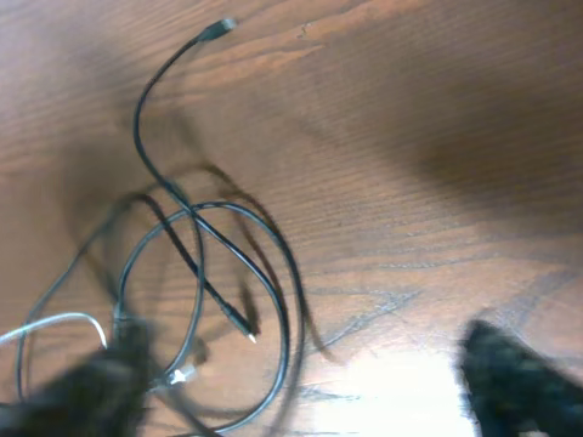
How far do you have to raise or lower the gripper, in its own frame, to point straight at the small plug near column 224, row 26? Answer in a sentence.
Move the gripper 8.0 centimetres up.
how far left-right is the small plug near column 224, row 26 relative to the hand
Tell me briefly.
Probably 6.3 centimetres left.
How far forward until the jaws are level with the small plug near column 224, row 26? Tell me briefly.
Around 29.2 centimetres to go.
